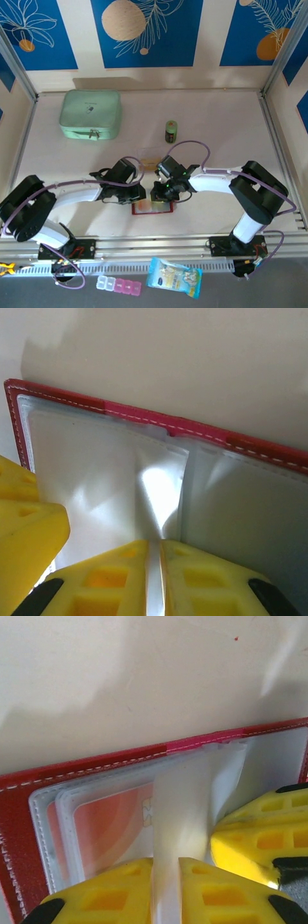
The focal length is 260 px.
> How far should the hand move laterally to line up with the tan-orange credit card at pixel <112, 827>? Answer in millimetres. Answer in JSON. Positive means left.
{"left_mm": 17}
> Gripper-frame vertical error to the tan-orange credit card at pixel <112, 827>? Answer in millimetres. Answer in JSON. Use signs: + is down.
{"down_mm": -21}
